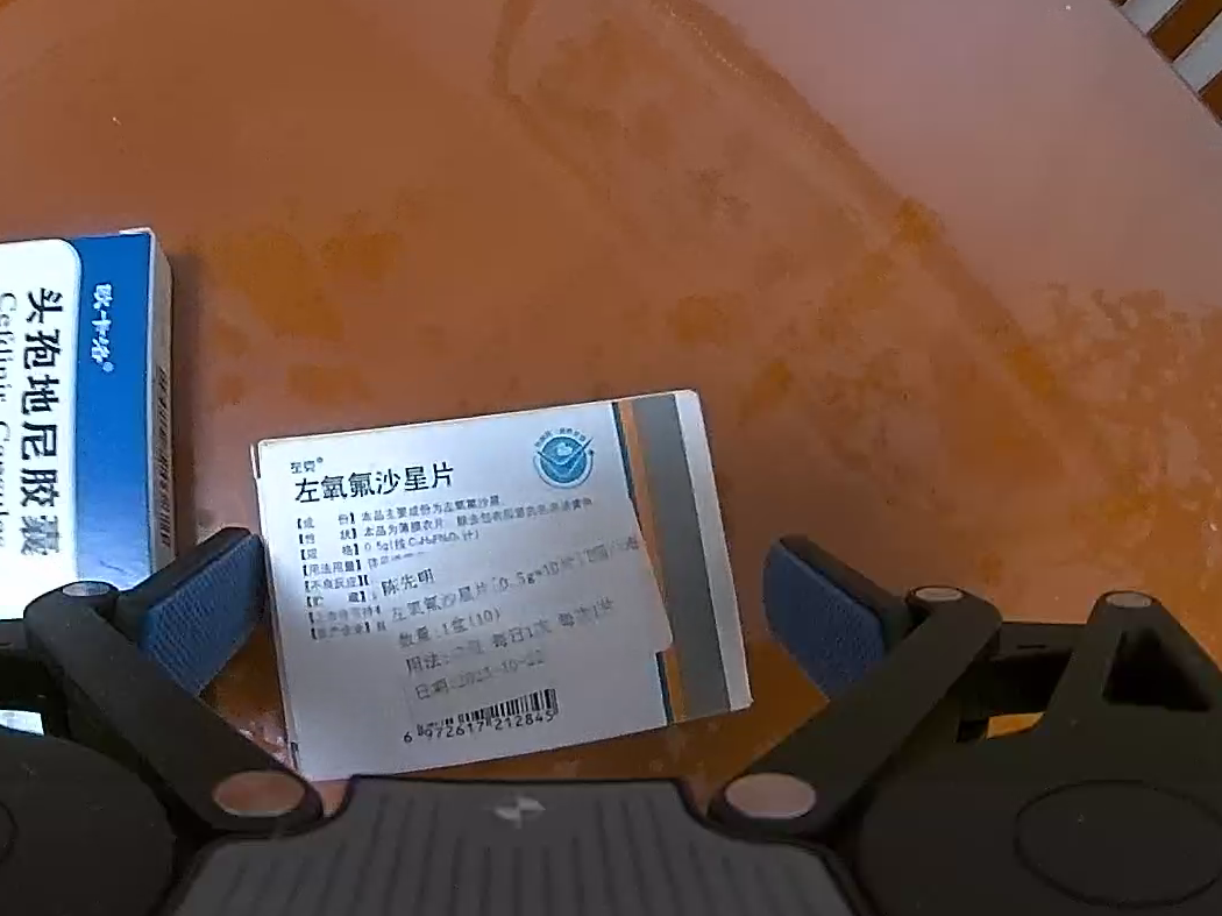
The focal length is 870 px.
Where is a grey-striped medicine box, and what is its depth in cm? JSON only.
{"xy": [498, 568], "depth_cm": 14.9}
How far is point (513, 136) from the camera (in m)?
0.201
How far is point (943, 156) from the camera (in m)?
0.220
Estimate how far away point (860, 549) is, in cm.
18.1
